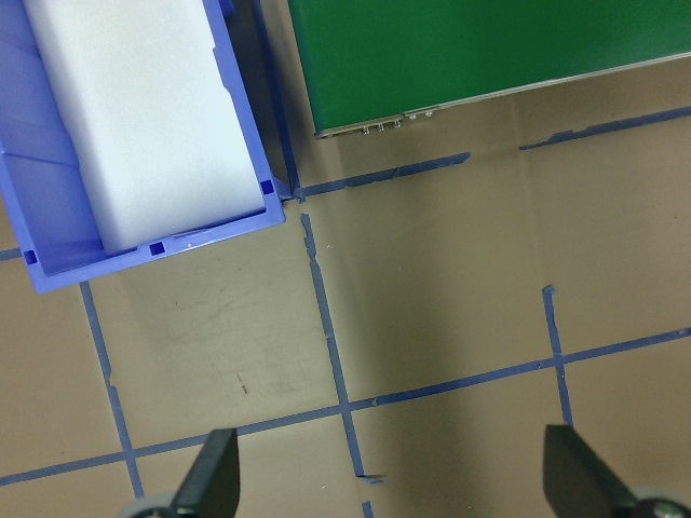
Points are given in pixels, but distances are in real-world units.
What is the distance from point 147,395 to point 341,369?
0.213 metres

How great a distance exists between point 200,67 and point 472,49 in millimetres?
253

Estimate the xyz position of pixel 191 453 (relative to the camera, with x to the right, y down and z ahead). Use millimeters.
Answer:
(-174, 214, 550)

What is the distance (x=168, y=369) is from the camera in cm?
53.9

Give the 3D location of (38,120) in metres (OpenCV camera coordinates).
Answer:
(-0.273, -0.122, 0.437)

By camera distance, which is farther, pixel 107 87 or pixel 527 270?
pixel 527 270

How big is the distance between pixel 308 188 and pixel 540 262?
0.260 meters

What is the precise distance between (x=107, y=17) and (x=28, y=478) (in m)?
0.494

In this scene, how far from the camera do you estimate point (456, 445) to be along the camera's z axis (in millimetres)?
555

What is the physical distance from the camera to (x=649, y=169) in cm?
52.8

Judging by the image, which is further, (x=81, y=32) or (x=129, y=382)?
(x=129, y=382)

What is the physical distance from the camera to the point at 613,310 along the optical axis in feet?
1.782

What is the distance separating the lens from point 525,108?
1.703 ft

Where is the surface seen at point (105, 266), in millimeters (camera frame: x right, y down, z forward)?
(-187, 5, 383)

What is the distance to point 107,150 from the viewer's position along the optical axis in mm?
481

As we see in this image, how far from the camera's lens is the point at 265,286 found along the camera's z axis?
53.2 centimetres

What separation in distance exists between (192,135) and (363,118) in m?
0.168

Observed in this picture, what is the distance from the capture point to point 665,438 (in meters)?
0.559

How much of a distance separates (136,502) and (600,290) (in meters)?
0.556

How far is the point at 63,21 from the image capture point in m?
0.469

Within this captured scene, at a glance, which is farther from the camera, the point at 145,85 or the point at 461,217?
the point at 461,217
